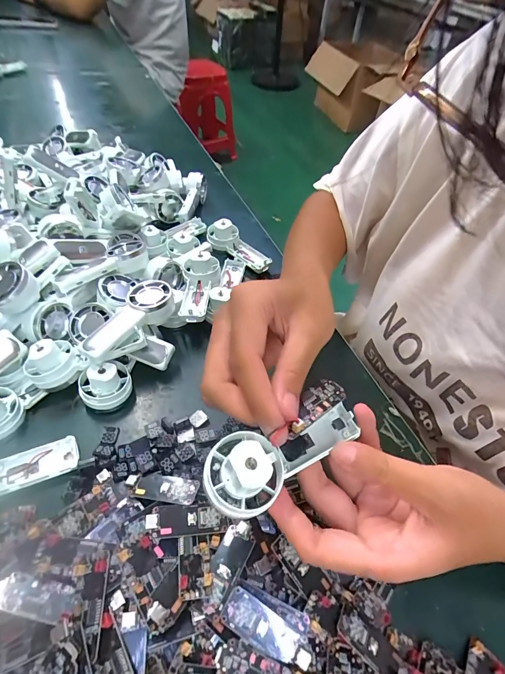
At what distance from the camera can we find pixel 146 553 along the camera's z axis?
21.0cm

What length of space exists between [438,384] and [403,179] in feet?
0.574

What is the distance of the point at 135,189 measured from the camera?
0.454 meters

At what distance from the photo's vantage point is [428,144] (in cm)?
25.7

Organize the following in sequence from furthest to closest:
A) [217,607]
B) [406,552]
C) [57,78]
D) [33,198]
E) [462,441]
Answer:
[57,78], [33,198], [462,441], [217,607], [406,552]

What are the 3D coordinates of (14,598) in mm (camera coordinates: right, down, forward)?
(-131, 144, 189)

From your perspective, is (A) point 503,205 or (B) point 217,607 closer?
(B) point 217,607

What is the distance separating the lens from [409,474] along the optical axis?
0.178 metres

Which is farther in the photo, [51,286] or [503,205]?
[51,286]

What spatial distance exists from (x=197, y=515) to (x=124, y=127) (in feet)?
2.295

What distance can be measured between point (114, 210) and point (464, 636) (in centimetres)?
42.9

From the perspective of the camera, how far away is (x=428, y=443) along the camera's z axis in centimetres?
33.7

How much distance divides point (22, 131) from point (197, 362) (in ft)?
2.611

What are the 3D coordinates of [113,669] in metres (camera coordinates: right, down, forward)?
(-0.069, 0.164, 0.171)

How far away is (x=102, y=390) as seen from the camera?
0.277 meters

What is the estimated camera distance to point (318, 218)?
1.209 ft

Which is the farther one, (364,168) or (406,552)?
(364,168)

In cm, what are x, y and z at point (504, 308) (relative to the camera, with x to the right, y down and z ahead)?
(16.3, -1.9, 22.3)

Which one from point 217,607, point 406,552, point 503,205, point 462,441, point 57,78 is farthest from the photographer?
point 57,78

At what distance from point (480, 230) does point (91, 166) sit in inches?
16.53

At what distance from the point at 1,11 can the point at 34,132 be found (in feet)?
2.172

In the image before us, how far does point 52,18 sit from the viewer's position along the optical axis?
44.07 inches

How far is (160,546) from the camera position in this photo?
217 mm
